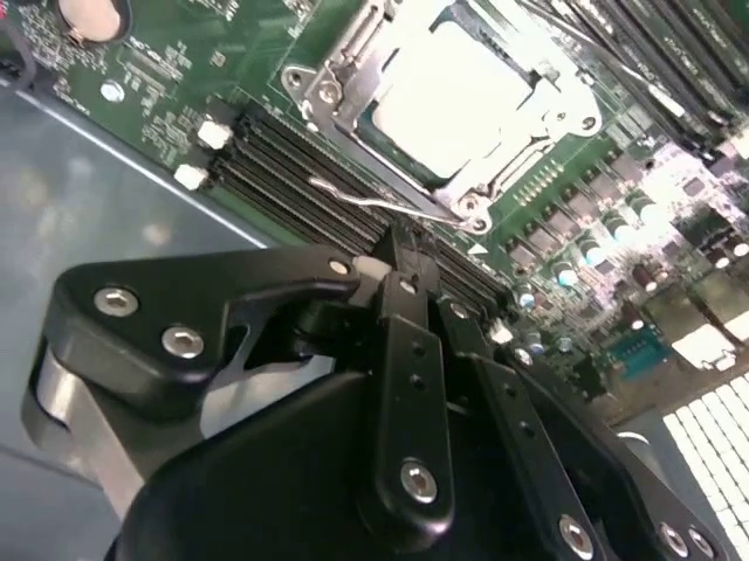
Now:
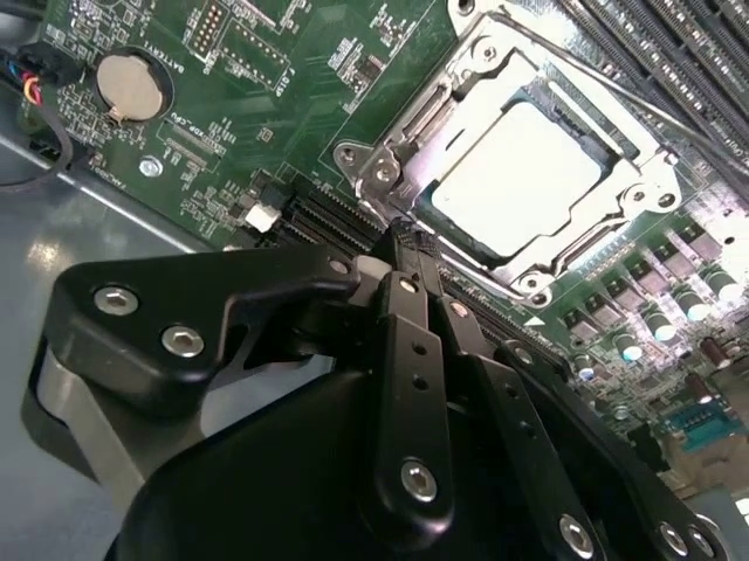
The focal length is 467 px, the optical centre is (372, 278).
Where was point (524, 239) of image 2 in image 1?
[461, 160]
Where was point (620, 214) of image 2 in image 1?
[547, 137]
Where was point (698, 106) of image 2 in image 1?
[609, 30]
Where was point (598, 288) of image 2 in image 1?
[534, 214]
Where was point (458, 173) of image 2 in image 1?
[395, 93]
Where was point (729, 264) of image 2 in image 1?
[651, 189]
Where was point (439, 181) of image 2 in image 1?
[378, 102]
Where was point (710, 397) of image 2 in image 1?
[643, 324]
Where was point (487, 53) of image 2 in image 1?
out of view
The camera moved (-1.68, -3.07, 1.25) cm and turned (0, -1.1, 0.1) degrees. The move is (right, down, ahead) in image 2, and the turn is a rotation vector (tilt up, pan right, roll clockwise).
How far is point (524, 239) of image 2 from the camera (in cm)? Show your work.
Same point in image 1: (461, 160)
Lens distortion: small
With the camera's turn undone = (461, 160) rotated by (0, 1.1, -0.1) degrees = (470, 159)
Shift in y = 159 - 239 = -80 px
Pixels from centre = 159 - 278 = -119 px
Depth = (focal length * move down - pixels from centre * move ahead) / shift = (467 * (-3.07) - (-119) * 1.25) / (-80) = (-1433.69 - (-148.75)) / (-80) = -1284.94 / (-80) = 16.1 cm
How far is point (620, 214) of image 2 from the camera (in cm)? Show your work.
Same point in image 1: (547, 137)
Lens distortion: small
With the camera's turn undone = (547, 137) rotated by (0, 1.1, -0.1) degrees = (557, 136)
Shift in y = 136 - 214 = -78 px
Pixels from centre = 136 - 278 = -142 px
Depth = (focal length * move down - pixels from centre * move ahead) / shift = (467 * (-3.07) - (-142) * 1.25) / (-78) = (-1433.69 - (-177.5)) / (-78) = -1256.19 / (-78) = 16.1 cm
